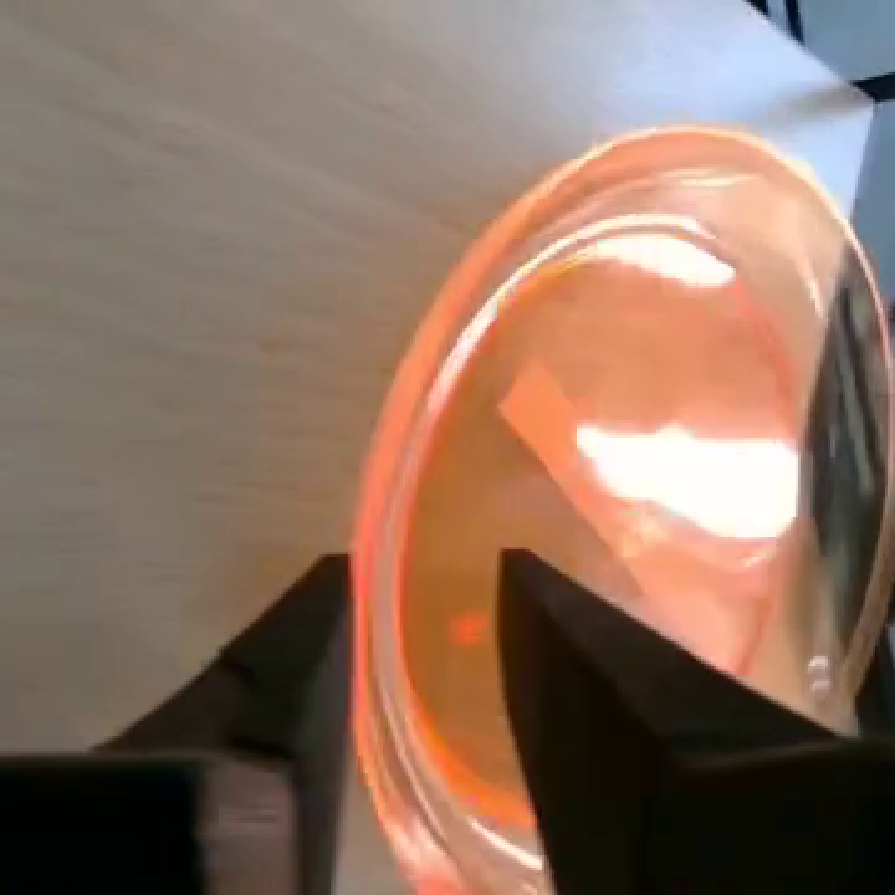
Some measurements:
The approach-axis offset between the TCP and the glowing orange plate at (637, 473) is two inches.
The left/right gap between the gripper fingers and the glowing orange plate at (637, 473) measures two inches right.
